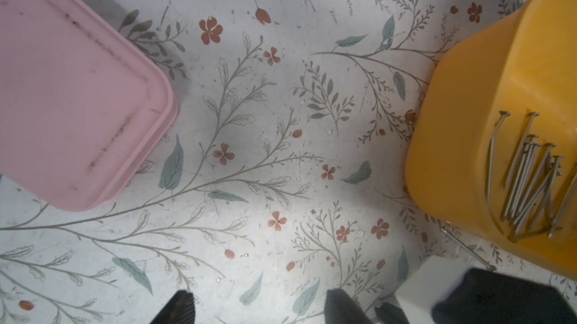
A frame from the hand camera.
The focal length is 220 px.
### Tell me the sideways offset of the pink case located at (56, 103) relative to the end effector. Give it in mm. No need to be exact. Don't use digits.
left: one hundred millimetres

### Sideways move to line up with the nail located at (513, 164), please. Give it in mm. No need to be exact. Don't use digits.
right: two hundred forty-five millimetres

### Would the gripper still be short of the nail located at (513, 164) after advancing 100 millimetres in the direction it points? Reply YES or NO.
YES

